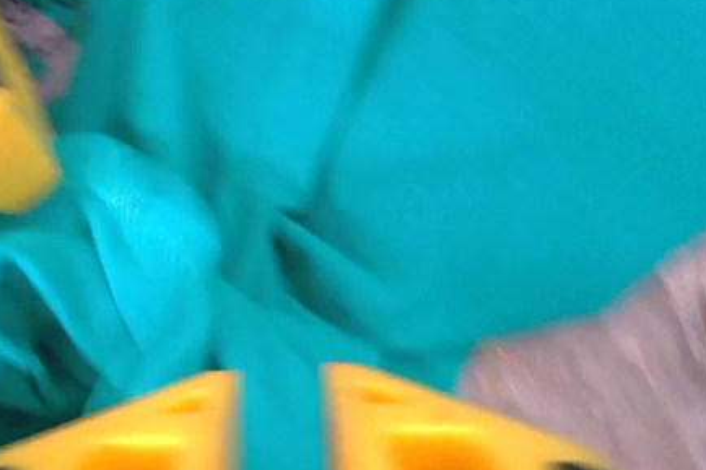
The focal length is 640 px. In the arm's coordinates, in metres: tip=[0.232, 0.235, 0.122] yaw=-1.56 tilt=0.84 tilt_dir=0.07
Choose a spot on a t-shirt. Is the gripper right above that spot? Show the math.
T-shirt: pixel (485, 60)
Going straight down, the gripper lands at: (305, 410)
Offset right in the image ≈ 0.061 m
Offset up in the image ≈ 0.103 m
Image right, in the arm's axes = (cos(yaw), sin(yaw)) = (cos(-1.56), sin(-1.56)) = (0.011, -1.000)
Image up, in the arm's axes = (-sin(yaw), cos(yaw)) = (1.000, 0.011)
Move = offset right · image right + offset up · image up = 0.061 · (0.011, -1.000) + 0.103 · (1.000, 0.011) = (0.104, -0.060) m
Target = tip + move = (0.232, 0.235) + (0.104, -0.060) = (0.336, 0.175) m
Length of the move = √(0.104² + (-0.060)²) = 0.120 m
Lined up (within 0.02 m)? 0.120 ≥ 0.02, so no
